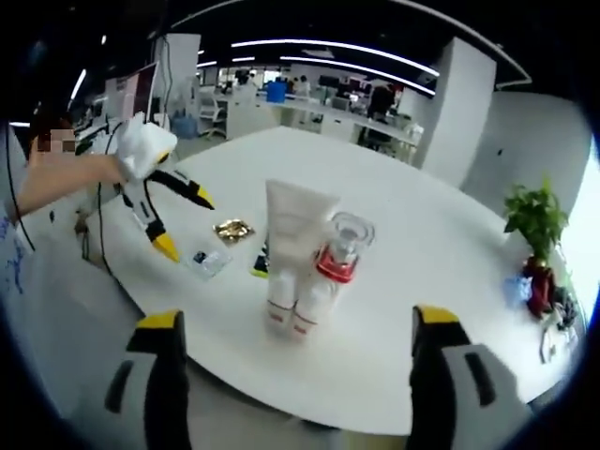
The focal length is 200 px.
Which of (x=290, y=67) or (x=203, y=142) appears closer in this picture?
(x=203, y=142)

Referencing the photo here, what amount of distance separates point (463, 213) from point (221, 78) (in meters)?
5.83

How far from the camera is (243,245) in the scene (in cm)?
34.9

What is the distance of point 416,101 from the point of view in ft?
11.59

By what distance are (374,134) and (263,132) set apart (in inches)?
103.62

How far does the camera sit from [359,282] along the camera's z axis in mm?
316

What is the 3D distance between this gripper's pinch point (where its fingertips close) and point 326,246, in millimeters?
62

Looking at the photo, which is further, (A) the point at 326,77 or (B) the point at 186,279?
(A) the point at 326,77

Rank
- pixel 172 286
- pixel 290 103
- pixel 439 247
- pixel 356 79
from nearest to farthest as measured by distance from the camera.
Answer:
pixel 172 286, pixel 439 247, pixel 290 103, pixel 356 79

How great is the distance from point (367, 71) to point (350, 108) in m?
1.38

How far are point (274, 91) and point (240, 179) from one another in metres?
2.62

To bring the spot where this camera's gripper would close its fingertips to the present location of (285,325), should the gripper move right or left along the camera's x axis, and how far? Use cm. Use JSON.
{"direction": "left", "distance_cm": 2.6}

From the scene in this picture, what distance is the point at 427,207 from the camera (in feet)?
1.92

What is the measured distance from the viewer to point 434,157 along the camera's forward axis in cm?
207.3

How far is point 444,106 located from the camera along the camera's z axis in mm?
1611

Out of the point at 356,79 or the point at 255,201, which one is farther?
the point at 356,79

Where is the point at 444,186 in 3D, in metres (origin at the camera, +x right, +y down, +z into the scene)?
(0.809, -0.210, 0.850)

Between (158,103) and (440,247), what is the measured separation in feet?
15.39

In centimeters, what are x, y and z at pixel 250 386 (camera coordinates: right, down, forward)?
(-5.6, 19.3, 16.9)

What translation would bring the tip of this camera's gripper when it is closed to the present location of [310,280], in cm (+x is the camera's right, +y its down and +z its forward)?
(0.0, -0.4, 4.6)

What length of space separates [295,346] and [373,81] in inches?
209.73

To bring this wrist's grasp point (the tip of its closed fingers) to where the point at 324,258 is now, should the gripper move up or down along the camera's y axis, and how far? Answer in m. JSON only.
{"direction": "up", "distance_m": 0.024}

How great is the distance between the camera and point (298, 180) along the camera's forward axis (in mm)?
575

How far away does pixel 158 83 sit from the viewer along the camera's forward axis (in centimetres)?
242.4

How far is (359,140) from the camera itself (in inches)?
121.23

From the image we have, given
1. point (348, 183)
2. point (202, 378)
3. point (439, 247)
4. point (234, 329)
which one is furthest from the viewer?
point (348, 183)

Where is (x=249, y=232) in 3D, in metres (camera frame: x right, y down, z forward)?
(-0.094, 0.015, 0.377)
